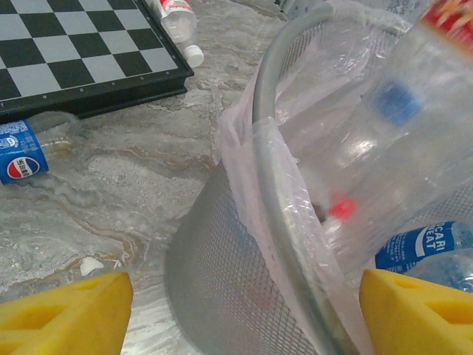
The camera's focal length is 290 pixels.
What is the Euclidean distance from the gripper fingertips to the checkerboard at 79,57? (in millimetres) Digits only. 386
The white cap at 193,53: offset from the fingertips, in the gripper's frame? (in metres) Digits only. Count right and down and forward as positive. (-0.079, -0.053, 0.417)
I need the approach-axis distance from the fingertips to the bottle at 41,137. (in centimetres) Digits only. 20.8
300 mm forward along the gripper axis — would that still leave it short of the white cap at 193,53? Yes
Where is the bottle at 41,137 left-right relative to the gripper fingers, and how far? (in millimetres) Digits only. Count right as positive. -204
